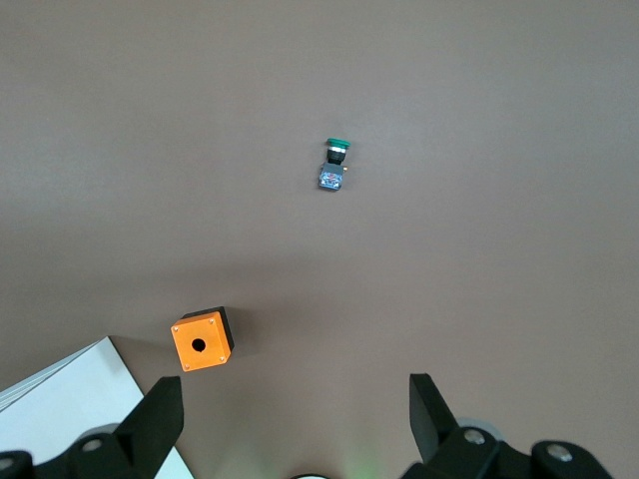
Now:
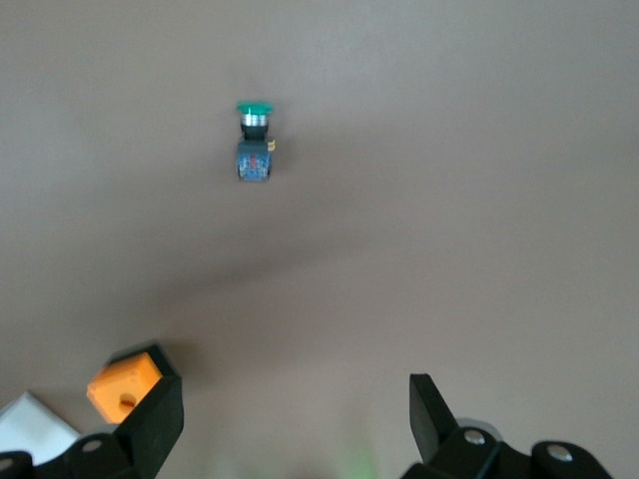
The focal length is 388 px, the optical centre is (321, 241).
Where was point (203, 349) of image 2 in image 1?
[258, 319]
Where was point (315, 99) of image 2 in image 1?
[378, 144]
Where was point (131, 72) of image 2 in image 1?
[262, 109]
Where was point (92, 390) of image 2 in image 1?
[173, 331]
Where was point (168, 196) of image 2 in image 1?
[264, 193]
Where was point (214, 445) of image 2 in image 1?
[244, 412]
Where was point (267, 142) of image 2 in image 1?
[342, 167]
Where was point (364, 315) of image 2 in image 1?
[388, 308]
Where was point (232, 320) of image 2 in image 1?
[287, 297]
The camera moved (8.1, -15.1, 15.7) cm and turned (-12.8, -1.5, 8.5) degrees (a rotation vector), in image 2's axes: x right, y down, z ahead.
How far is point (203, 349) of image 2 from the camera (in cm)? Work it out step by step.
Same point in image 1: (258, 319)
Lens distortion: small
Corrected for the turn = (258, 319) rotated by (12.8, 1.5, -8.5) degrees = (275, 239)
Disparity in y = 239 - 349 = -110 px
Pixels from centre = 239 - 241 = -2 px
Depth = (focal length × move down - pixels from centre × move ahead) / disparity = (388 × (-15.1) - (-2) × 15.7) / (-110) = (-5858.8 - (-31.4)) / (-110) = -5827.4 / (-110) = 53.0 cm
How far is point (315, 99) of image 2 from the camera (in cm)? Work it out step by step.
Same point in image 1: (378, 144)
Lens distortion: small
Corrected for the turn = (378, 144) rotated by (12.8, 1.5, -8.5) degrees = (371, 35)
Disparity in y = 35 - 99 = -64 px
Pixels from centre = 35 - 241 = -206 px
Depth = (focal length × move down - pixels from centre × move ahead) / disparity = (388 × (-15.1) - (-206) × 15.7) / (-64) = (-5858.8 - (-3234.2)) / (-64) = -2624.6 / (-64) = 41.0 cm
